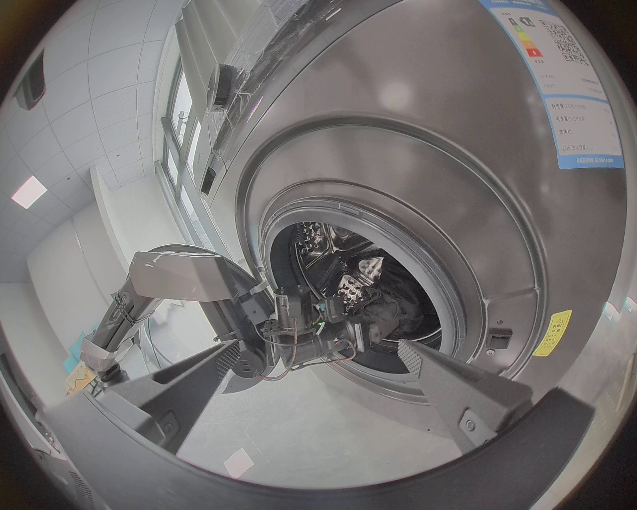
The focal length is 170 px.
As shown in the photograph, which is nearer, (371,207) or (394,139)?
(394,139)

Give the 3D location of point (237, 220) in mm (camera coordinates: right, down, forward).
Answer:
(-146, -62, 288)

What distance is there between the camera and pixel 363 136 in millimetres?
98

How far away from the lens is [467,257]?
0.316ft

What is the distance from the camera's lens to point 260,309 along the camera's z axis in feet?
1.15

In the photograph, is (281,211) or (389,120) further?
(281,211)

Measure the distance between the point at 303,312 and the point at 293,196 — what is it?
6.04 inches

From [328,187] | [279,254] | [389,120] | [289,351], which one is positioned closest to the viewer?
[389,120]

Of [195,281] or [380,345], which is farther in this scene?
[380,345]

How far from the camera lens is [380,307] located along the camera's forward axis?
0.36 m

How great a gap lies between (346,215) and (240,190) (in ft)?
0.58

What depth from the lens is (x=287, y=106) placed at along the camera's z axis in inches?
4.41

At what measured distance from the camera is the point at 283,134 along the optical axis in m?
0.13

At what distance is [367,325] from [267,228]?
0.21 m

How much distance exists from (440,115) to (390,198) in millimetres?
63

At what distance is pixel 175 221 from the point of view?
9.511 feet

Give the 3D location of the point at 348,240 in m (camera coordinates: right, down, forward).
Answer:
(0.094, -0.047, 0.554)

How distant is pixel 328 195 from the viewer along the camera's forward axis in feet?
0.49

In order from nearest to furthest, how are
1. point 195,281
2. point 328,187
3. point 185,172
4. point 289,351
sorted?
1. point 328,187
2. point 195,281
3. point 289,351
4. point 185,172

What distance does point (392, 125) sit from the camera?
82 mm

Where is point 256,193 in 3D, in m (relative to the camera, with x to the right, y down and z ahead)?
(-0.084, -0.082, 0.216)

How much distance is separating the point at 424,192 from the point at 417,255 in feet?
0.16

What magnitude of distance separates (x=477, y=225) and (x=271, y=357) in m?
0.29
